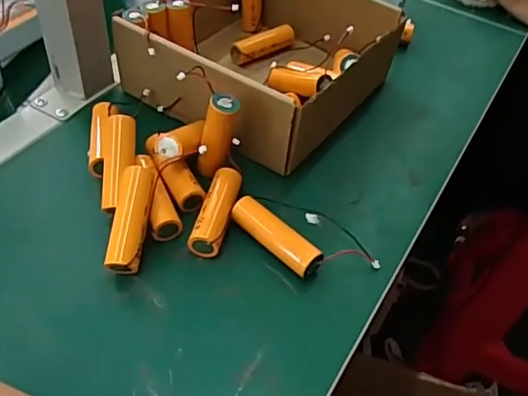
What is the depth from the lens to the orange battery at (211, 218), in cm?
39.6
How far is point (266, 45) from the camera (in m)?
0.542
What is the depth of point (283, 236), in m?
0.375
